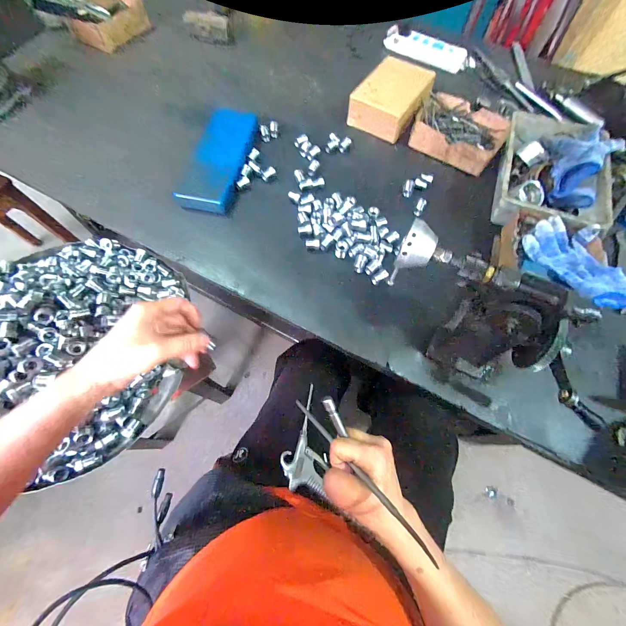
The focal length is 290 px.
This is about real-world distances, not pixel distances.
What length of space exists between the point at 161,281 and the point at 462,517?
1.158m

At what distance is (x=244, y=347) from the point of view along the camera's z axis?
39.98 inches

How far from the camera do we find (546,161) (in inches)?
20.07

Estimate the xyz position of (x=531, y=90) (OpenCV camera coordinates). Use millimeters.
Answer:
(530, -539, 699)

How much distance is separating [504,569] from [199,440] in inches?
40.18

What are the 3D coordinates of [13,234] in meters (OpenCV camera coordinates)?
(-1.125, -0.295, 1.082)

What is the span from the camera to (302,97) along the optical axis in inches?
26.82

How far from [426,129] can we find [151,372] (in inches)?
26.32

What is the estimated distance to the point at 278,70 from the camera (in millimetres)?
719

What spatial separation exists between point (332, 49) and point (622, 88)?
2.526 ft

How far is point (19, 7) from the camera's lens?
60.1 centimetres

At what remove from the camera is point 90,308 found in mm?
441

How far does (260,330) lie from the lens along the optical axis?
1.042 meters

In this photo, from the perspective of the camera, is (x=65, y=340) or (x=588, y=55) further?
(x=588, y=55)

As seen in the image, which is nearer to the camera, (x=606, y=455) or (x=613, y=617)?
(x=606, y=455)

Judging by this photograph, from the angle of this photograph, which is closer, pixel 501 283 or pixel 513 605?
pixel 501 283

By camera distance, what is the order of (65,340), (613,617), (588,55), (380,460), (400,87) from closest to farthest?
(380,460), (65,340), (400,87), (613,617), (588,55)

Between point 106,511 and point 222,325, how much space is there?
0.553m

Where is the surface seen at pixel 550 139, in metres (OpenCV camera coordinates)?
(0.452, -0.330, 0.547)

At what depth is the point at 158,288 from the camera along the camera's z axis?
1.643 feet

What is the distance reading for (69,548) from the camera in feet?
1.995

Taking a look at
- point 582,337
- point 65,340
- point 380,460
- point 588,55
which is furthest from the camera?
point 588,55

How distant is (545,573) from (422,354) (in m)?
0.953
